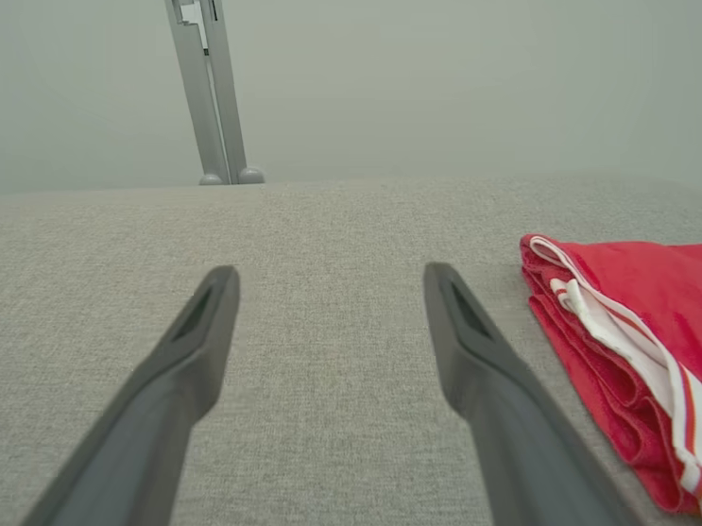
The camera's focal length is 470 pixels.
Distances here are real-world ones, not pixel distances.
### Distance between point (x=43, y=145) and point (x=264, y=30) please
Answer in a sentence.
Point (x=264, y=30) lies at a distance from point (x=43, y=145) of about 0.406 meters.

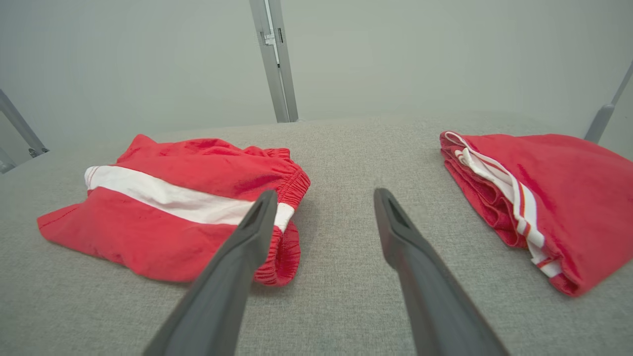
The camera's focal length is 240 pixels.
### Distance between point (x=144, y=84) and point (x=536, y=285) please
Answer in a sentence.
Point (x=536, y=285) lies at a distance from point (x=144, y=84) of about 0.983 meters.

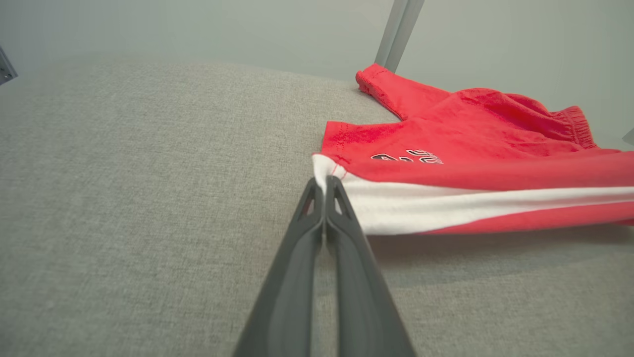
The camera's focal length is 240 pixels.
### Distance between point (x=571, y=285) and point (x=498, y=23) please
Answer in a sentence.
Point (x=498, y=23) lies at a distance from point (x=571, y=285) of about 0.663 meters.

